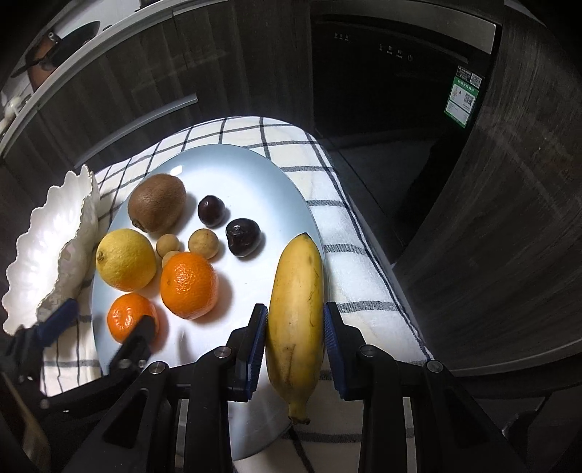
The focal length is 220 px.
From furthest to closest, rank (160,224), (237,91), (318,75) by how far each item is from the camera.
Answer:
(237,91)
(318,75)
(160,224)

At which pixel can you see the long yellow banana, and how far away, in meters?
(297, 317), 0.103 meters

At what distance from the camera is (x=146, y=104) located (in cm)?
51.8

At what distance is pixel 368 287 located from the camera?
16.8 centimetres

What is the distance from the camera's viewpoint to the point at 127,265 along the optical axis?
0.451 ft

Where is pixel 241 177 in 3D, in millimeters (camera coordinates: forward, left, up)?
(226, 56, 77)

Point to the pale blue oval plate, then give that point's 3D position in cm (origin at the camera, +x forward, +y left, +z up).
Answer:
(255, 182), at (21.7, 4.0, 6.8)

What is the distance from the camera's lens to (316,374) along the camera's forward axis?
3.78 inches

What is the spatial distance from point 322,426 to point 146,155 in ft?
1.435

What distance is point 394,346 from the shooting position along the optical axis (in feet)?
0.455

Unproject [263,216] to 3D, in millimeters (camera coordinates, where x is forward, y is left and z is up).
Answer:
(200, 28, 30)

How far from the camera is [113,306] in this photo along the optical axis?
0.430 feet

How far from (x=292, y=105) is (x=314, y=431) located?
0.912m

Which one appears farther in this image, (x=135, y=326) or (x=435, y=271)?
(x=435, y=271)

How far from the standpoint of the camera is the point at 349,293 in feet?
0.546

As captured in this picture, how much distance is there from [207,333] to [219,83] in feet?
2.522

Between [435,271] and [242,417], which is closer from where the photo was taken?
[242,417]

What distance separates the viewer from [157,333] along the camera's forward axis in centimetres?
15.6

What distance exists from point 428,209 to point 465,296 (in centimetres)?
18.3
